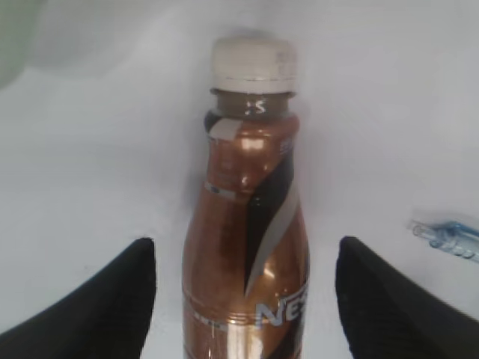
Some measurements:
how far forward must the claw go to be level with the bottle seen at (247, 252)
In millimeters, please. ~14 millimeters
